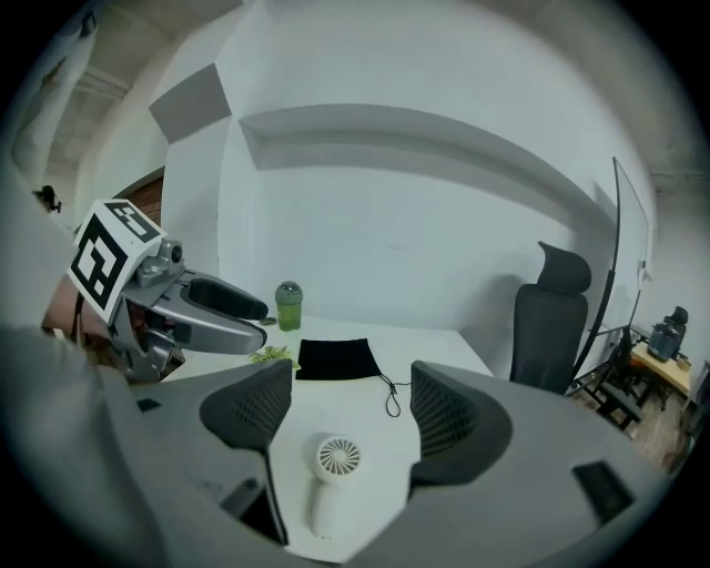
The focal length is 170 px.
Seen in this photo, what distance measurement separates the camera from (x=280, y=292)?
47.4 centimetres

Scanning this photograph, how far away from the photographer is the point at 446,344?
0.504 m

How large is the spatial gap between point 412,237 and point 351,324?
1.287ft

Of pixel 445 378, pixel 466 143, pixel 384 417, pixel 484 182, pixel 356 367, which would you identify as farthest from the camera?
pixel 484 182

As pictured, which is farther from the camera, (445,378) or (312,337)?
(312,337)

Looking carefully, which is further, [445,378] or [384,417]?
[384,417]

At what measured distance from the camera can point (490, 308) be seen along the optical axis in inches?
24.99

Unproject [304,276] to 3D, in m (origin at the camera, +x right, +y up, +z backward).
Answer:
(-0.198, 0.015, -0.657)

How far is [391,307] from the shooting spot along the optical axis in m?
0.663

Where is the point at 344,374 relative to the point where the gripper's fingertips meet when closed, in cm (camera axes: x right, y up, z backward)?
(-1.4, -16.5, -25.0)

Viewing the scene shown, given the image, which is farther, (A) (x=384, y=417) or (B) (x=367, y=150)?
(B) (x=367, y=150)

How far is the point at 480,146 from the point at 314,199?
66.6 centimetres

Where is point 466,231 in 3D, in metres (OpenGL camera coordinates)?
(0.442, 0.193, -0.568)

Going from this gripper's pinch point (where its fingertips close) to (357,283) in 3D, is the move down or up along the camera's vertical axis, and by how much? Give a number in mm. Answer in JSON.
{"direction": "up", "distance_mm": 41}

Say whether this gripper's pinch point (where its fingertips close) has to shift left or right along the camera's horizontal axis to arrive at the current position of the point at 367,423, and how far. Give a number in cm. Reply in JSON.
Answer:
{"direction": "right", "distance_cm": 3.2}

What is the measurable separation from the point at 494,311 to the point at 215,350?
0.933m

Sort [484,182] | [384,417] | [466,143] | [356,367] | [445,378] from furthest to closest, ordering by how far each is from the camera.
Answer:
[484,182] > [466,143] > [356,367] > [384,417] > [445,378]

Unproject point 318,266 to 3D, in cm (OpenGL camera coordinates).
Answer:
(-13.5, 5.4, -64.3)

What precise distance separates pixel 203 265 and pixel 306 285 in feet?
1.300

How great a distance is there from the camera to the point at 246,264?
60.8cm

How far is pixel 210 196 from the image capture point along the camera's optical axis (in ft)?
1.357

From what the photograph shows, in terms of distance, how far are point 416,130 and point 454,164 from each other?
194 mm

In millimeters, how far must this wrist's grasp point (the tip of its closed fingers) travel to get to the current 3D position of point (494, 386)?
87

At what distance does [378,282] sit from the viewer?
64.1cm

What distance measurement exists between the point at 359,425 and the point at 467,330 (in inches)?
26.28

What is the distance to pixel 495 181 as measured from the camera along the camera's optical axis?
1.652ft

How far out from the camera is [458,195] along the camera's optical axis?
21.18 inches
